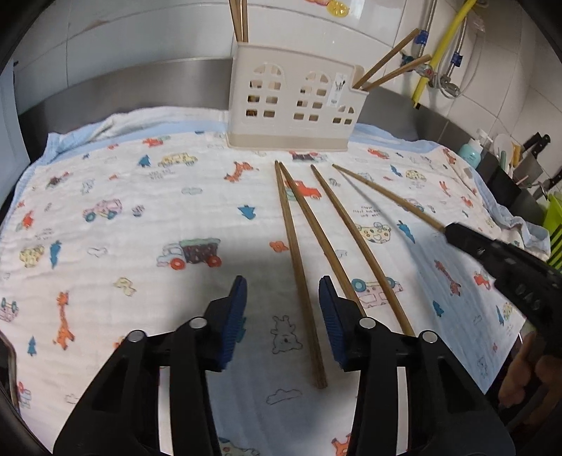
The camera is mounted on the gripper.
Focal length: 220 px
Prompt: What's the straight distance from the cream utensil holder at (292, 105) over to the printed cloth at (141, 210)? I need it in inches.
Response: Estimated: 8.3 inches.

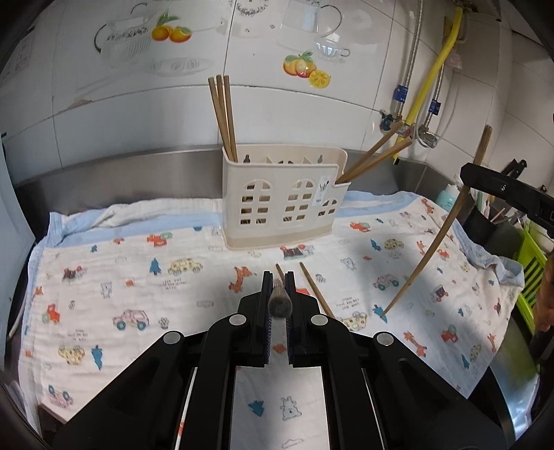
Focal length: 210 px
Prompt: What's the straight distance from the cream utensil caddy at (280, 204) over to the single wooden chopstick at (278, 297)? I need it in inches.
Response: Estimated: 8.1 inches.

